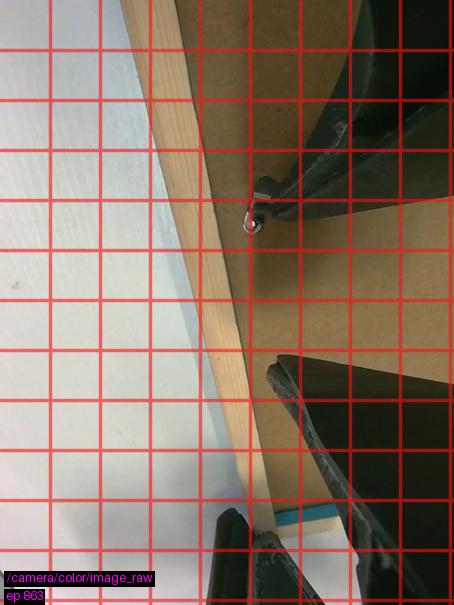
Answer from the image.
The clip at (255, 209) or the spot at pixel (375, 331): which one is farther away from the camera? The spot at pixel (375, 331).
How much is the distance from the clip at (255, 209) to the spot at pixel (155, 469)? 0.171 m.
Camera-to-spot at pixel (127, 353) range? 0.194 m.
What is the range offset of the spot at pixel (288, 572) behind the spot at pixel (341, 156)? 0.118 m.
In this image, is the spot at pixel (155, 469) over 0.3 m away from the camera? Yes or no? No.
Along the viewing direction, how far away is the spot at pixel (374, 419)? 0.088 m.
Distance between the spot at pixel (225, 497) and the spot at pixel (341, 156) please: 0.239 m.
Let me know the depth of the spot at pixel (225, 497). 0.264 m.
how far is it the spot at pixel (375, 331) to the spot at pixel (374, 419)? 0.104 m.
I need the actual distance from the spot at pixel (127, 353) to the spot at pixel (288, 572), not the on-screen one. 0.129 m.
